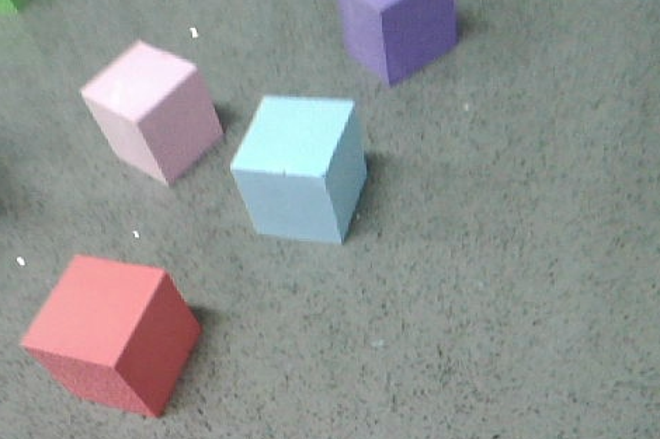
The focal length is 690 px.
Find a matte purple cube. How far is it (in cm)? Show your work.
Pixel: (392, 34)
Endpoints: (344, 42), (457, 42)
Apparent size = 457 - 344 = 113 px
Actual size ~ 8.1 cm
Distance from the camera = focal length * actual size / apparent size = 690 * 8.1 / 113 = 49.5 cm
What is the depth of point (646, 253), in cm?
38.1
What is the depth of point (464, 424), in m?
0.351
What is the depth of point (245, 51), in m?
0.566
